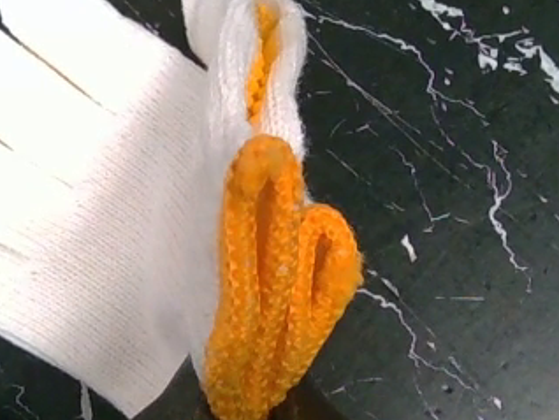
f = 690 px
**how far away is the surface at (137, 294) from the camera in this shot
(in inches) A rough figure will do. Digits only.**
8

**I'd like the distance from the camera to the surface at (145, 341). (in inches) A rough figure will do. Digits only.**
8

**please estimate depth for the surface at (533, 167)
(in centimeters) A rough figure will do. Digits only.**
23

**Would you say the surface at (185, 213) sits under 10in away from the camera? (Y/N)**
Y.

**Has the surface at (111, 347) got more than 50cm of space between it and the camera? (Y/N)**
N.

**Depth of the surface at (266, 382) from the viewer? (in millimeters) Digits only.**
109

